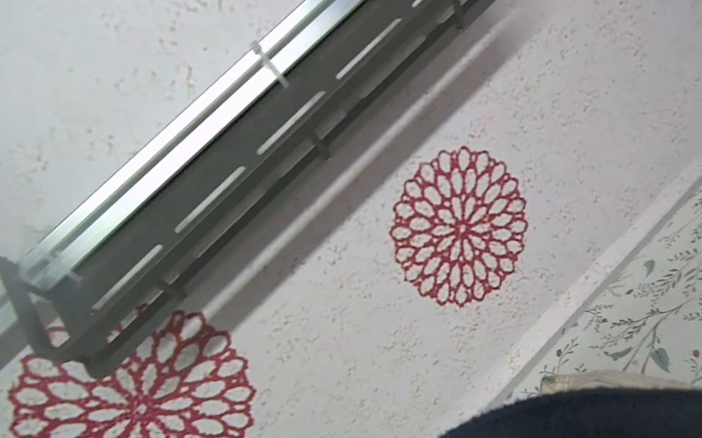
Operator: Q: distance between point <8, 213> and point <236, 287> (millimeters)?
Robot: 182 millimeters.
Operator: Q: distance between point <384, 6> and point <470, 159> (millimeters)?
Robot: 164 millimeters.
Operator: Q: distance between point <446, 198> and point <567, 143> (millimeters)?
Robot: 158 millimeters.
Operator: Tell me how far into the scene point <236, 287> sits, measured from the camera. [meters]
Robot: 0.514 meters.
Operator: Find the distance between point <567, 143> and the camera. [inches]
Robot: 21.6 inches.
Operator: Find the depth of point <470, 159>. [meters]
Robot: 0.535 meters.
